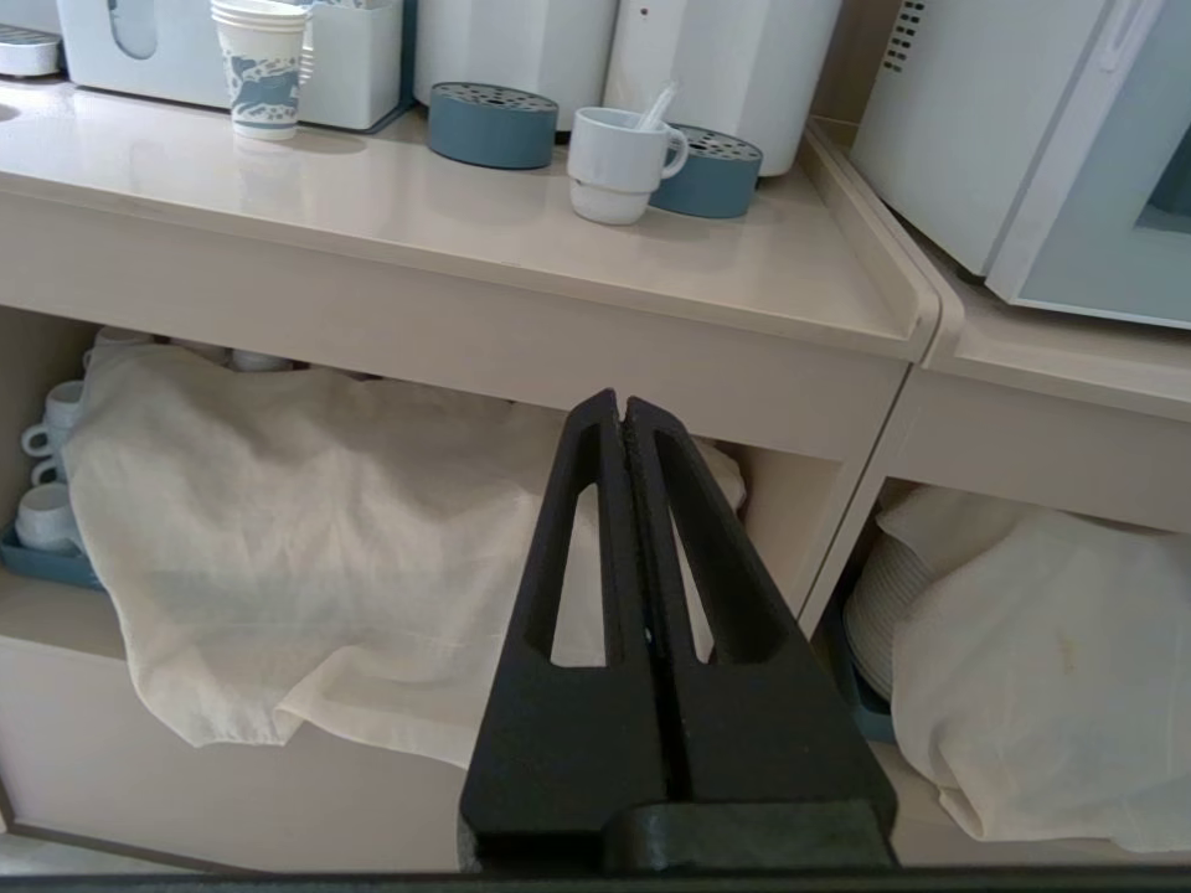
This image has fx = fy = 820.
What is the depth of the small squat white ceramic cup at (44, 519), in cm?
90.4
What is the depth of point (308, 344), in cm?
59.4
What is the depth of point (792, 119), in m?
0.770
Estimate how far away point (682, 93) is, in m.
0.746
